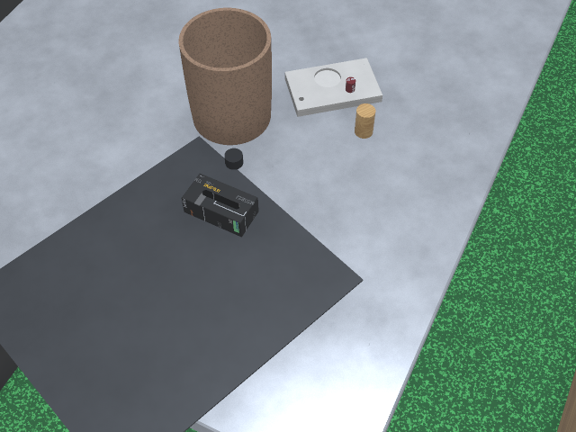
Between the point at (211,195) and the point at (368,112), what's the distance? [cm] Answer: 20 centimeters
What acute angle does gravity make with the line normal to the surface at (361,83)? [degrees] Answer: 0 degrees
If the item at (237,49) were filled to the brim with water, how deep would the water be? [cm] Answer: 12 centimeters
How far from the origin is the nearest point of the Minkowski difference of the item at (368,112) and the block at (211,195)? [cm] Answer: 16 centimeters
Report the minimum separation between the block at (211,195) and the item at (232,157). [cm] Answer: 4 centimeters
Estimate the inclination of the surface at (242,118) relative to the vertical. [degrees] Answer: 2 degrees
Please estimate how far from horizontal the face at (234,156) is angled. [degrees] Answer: 1 degree
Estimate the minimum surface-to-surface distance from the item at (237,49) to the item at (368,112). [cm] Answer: 10 centimeters
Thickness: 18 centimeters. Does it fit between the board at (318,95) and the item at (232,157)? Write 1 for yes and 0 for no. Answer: 0
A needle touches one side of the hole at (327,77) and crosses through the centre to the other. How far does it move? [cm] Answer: 3 centimeters
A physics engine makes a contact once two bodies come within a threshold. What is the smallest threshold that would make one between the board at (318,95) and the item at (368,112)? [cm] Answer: 3 centimeters
